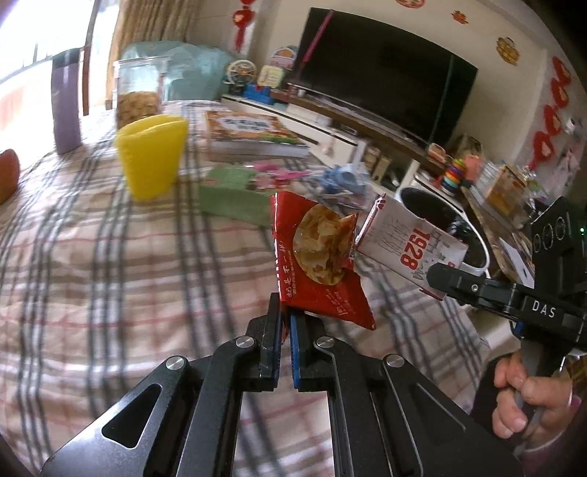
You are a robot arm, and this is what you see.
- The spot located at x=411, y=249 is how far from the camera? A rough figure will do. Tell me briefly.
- Around 14 cm.
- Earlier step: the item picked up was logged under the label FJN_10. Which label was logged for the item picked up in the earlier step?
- The item was logged under the label FJN_10.
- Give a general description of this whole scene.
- Black gripper fingers are in front of a shiny red packet and a white carton with red markings, above a table with a striped plaid cloth. A yellow cup-like object, a green box and a clear jar stand further back on the table. Behind them are a large black television on a stand, curtains and red hanging decorations, and a person's hand is at the lower right.
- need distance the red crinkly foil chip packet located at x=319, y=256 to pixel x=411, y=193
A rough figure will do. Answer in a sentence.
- It comes to 35 cm.
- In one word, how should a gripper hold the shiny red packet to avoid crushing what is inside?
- Gently
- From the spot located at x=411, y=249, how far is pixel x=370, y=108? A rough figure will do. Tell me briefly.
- About 151 cm apart.
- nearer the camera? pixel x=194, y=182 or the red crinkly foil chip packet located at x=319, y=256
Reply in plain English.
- The red crinkly foil chip packet located at x=319, y=256, by the look of it.
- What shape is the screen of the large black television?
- The television screen is a wide rectangle.
